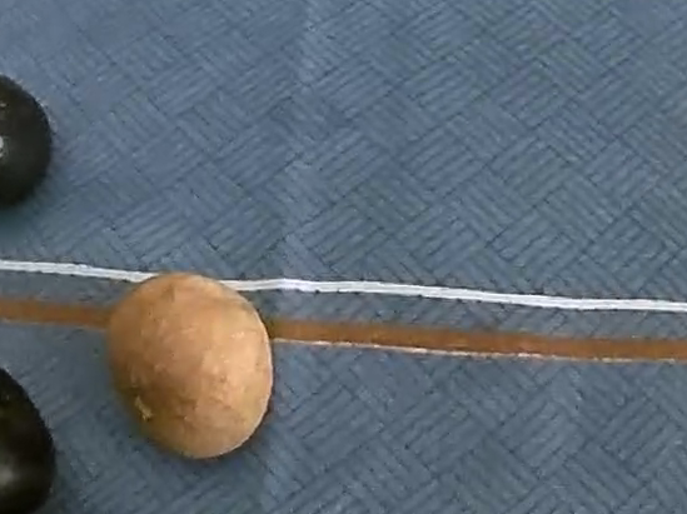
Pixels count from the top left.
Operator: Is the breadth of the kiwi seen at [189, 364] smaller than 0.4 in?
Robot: no
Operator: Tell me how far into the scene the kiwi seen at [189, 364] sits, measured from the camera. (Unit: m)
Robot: I'd say 0.099 m.
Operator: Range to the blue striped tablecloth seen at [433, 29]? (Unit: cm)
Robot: Roughly 13.4 cm from the viewpoint.
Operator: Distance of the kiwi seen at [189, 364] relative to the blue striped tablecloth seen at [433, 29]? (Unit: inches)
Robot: Best guess: 3.1 in.
